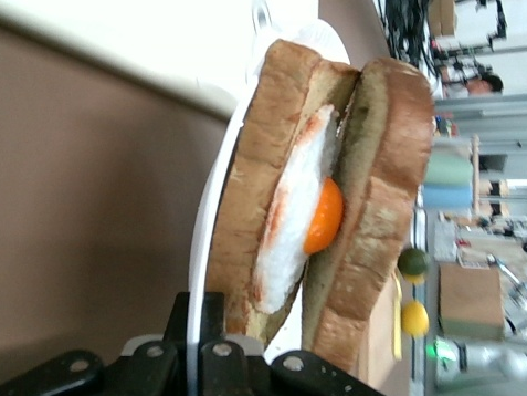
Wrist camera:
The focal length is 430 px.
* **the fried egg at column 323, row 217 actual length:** 0.088 m
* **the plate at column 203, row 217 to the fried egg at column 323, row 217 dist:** 0.051 m
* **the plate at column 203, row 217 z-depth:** 0.148 m
